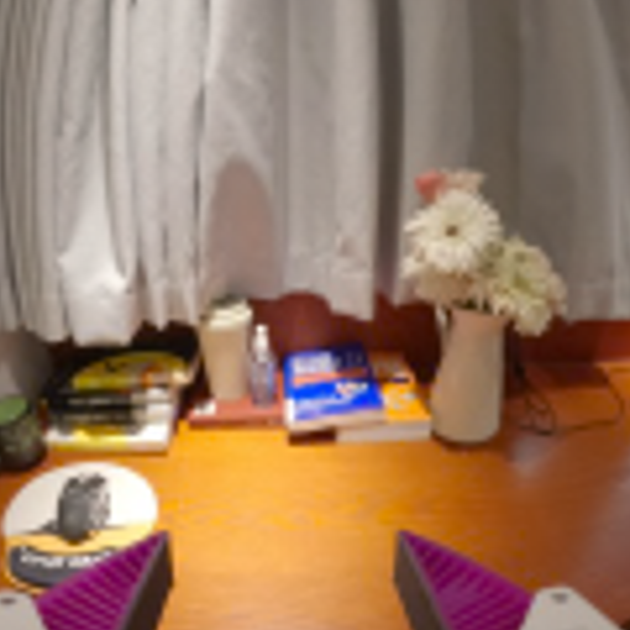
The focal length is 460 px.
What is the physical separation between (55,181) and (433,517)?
663 millimetres

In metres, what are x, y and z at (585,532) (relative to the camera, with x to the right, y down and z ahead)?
(0.372, 0.276, 0.483)

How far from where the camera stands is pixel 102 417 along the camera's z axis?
666 millimetres

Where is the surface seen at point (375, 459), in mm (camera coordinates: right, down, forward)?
(92, 210, 650)

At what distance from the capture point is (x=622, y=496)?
53.5 cm

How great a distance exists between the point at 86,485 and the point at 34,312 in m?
0.263

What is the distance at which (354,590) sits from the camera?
0.436m

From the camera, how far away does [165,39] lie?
493 millimetres

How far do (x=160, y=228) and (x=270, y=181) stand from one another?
6.95 inches

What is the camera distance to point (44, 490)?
0.548 metres

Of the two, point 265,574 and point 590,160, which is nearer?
point 265,574

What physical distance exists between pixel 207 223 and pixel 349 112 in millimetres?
241

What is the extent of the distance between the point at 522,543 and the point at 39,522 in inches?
25.18

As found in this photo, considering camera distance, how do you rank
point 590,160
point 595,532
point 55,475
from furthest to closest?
point 590,160, point 55,475, point 595,532

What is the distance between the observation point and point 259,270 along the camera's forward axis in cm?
72.2

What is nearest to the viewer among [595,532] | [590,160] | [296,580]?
[296,580]

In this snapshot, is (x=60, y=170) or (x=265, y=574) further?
(x=60, y=170)

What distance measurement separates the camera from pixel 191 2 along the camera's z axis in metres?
0.484

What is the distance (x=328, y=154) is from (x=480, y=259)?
0.297 metres

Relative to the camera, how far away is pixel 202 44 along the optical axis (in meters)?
0.512

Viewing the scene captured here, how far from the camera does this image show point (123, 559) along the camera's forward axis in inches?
4.60

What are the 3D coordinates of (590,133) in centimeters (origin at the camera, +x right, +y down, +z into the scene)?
(45.7, -30.8, 60.8)
